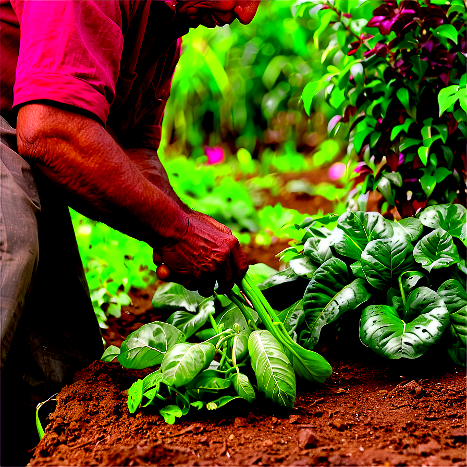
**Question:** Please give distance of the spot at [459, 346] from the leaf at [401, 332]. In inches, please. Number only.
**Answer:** 3.5

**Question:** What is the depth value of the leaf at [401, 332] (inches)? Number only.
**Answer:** 40.3

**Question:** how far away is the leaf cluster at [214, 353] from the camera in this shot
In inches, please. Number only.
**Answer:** 38.1

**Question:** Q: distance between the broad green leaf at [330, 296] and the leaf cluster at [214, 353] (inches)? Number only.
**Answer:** 9.3

